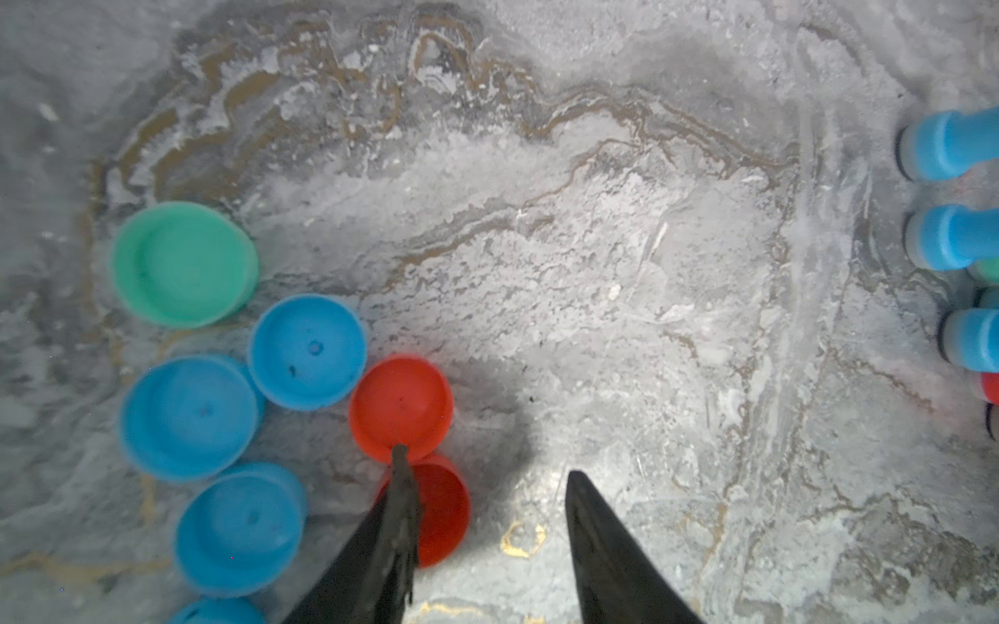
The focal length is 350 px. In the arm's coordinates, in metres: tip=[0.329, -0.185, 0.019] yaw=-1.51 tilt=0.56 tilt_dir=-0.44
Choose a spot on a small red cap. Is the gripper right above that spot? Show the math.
Small red cap: pixel (400, 410)
Spot straight below the gripper: (483, 475)
Offset right in the image ~ -0.024 m
Offset up in the image ~ 0.020 m
Image right, in the arm's axes = (cos(yaw), sin(yaw)) = (cos(-1.51), sin(-1.51)) = (0.061, -0.998)
Image up, in the arm's axes = (-sin(yaw), cos(yaw)) = (0.998, 0.061)
Move = offset right * image right + offset up * image up = -0.024 * (0.061, -0.998) + 0.020 * (0.998, 0.061) = (0.018, 0.025) m
New position = tip + move = (0.329, -0.185) + (0.018, 0.025) = (0.347, -0.160) m
Distance to move = sqrt(0.018**2 + 0.025**2) = 0.031 m
Lined up (within 0.02 m)? 0.031 >= 0.02, so no
